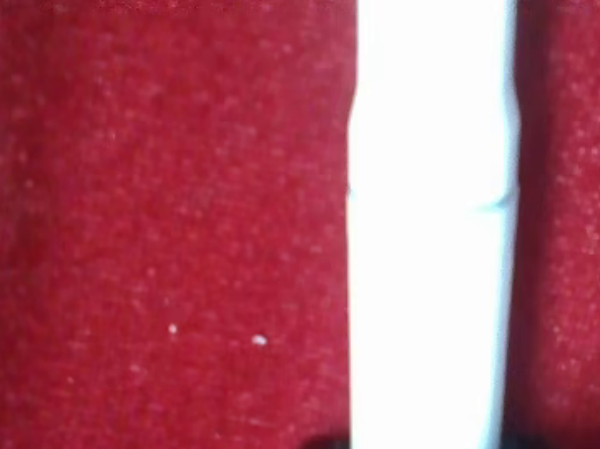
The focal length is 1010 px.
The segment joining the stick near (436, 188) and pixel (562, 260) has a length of 0.02 m.
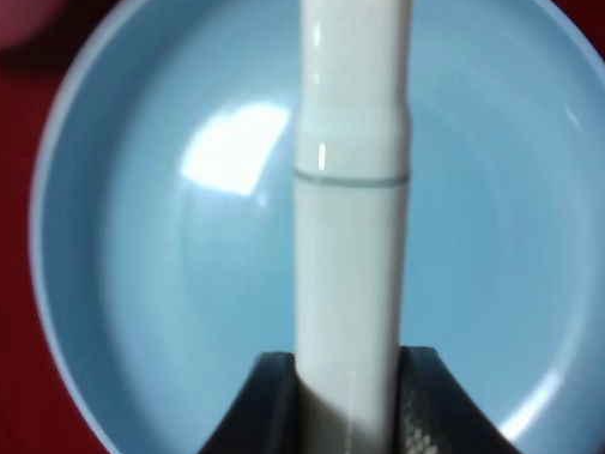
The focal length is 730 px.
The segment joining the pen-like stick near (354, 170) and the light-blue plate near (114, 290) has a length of 0.20 m.
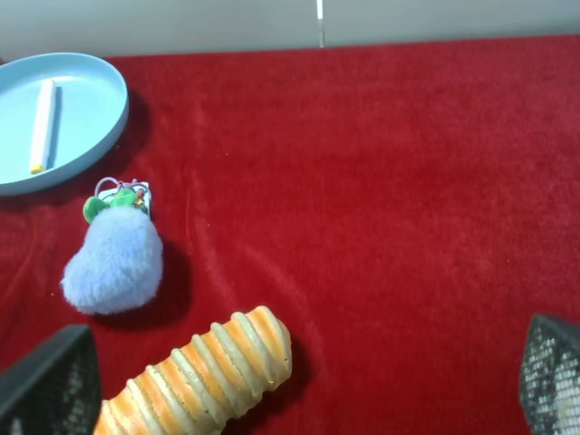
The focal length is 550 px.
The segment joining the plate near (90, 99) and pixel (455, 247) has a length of 0.43 m.
